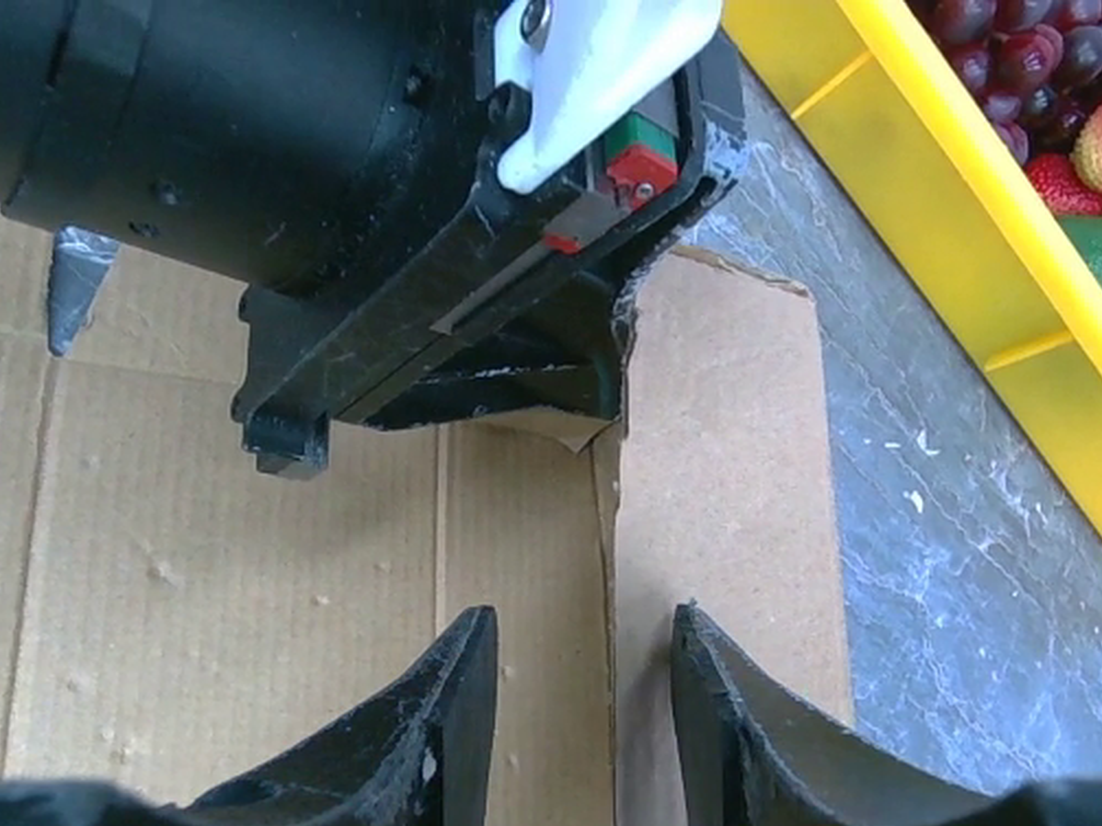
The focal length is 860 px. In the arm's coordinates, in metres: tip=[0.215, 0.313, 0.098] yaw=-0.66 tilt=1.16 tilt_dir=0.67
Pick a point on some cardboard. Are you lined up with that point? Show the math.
Cardboard: at (139, 612)
Going straight down, the gripper lands at: (426, 661)
Offset right in the image ~ -0.068 m
Offset up in the image ~ 0.011 m
Image right, in the arm's axes = (cos(yaw), sin(yaw)) = (cos(-0.66), sin(-0.66)) = (0.790, -0.613)
Image up, in the arm's axes = (-sin(yaw), cos(yaw)) = (0.613, 0.790)
Move = offset right * image right + offset up * image up = -0.068 * (0.790, -0.613) + 0.011 * (0.613, 0.790) = (-0.047, 0.050) m
Target = tip + move = (0.215, 0.313) + (-0.047, 0.050) = (0.168, 0.363) m
Length of the move = sqrt((-0.047)**2 + 0.050**2) = 0.069 m
Lined up (within 0.02 m)? 0.069 >= 0.02, so no
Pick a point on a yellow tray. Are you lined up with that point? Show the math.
Yellow tray: at (853, 66)
Going straight down, the gripper lands at: (426, 661)
Offset right in the image ~ 0.123 m
Offset up in the image ~ 0.193 m
Image right, in the arm's axes = (cos(yaw), sin(yaw)) = (cos(-0.66), sin(-0.66)) = (0.790, -0.613)
Image up, in the arm's axes = (-sin(yaw), cos(yaw)) = (0.613, 0.790)
Move = offset right * image right + offset up * image up = 0.123 * (0.790, -0.613) + 0.193 * (0.613, 0.790) = (0.215, 0.077) m
Target = tip + move = (0.215, 0.313) + (0.215, 0.077) = (0.430, 0.390) m
Length of the move = sqrt(0.215**2 + 0.077**2) = 0.228 m
Lined up (within 0.02 m)? 0.228 >= 0.02, so no
